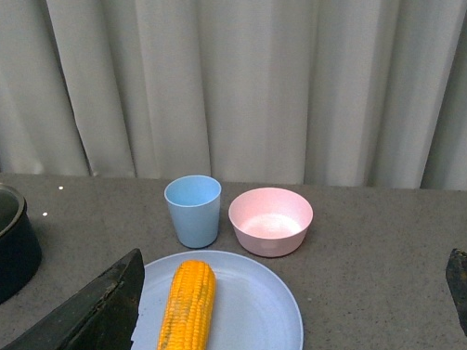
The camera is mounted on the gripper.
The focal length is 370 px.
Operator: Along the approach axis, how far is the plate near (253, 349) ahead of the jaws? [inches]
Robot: 6.6 inches
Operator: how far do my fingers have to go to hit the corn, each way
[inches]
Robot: left: 3.1 inches, then down: 9.4 inches, then forward: 7.1 inches
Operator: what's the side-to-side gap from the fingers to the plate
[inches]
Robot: left: 0.5 inches
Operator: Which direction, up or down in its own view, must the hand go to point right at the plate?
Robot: down
